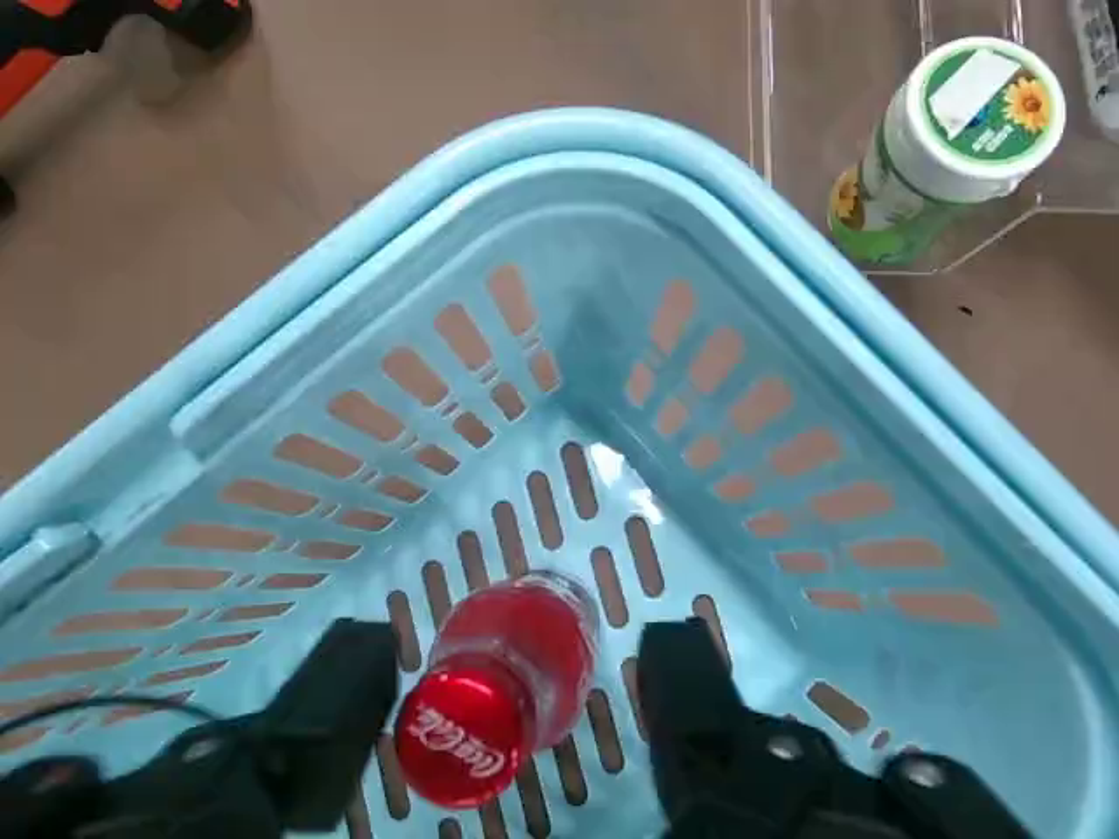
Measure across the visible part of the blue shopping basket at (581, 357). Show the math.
True size ≈ 22.8 cm
Edges: (34, 472), (1058, 475)
Size in the image = √((1058 − 34)² + (475 − 472)²) = 1024 px
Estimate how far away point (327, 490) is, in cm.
23.1
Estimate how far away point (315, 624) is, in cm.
32.0
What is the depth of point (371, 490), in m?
0.258
